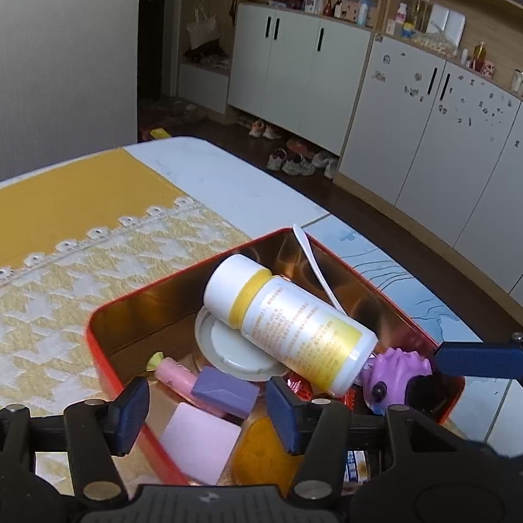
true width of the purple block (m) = 0.02
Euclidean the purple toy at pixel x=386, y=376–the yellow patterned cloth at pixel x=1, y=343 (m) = 0.28
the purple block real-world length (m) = 0.04
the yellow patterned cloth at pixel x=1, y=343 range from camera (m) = 0.25
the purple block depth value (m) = 0.21
